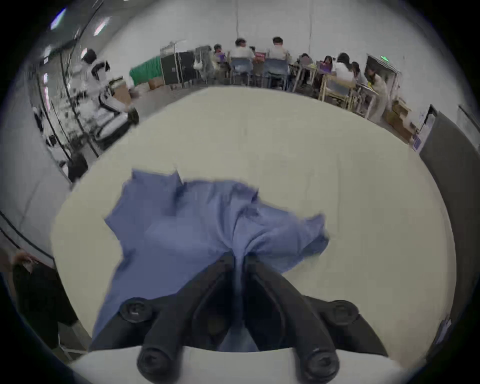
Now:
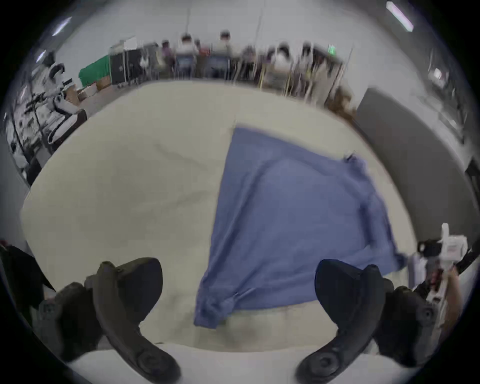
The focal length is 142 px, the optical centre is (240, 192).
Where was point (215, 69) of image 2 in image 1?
[274, 76]
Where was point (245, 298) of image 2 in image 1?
out of view
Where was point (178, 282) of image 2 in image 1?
out of view
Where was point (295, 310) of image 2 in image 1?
out of view
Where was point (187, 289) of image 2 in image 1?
out of view
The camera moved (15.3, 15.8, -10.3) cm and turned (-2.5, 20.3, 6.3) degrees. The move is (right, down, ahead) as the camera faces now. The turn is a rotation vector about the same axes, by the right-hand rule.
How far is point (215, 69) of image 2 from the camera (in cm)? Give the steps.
Same point in image 1: (274, 76)
Lens distortion: too large to triangulate
Depth by eye ≈ 209.1 cm
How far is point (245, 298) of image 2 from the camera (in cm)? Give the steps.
Same point in image 1: out of view, so can't triangulate
Depth by eye ≈ 19.1 cm
